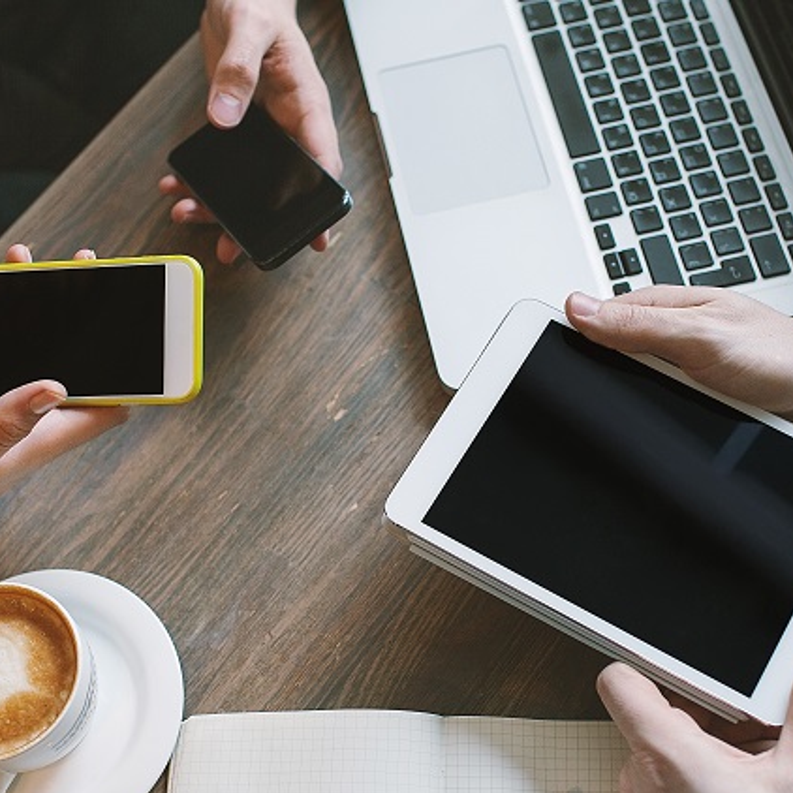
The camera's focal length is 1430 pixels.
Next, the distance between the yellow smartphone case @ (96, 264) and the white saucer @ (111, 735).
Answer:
About 22.5 cm.
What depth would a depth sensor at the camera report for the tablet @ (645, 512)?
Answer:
About 66.6 cm.
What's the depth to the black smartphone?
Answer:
About 74.2 cm.
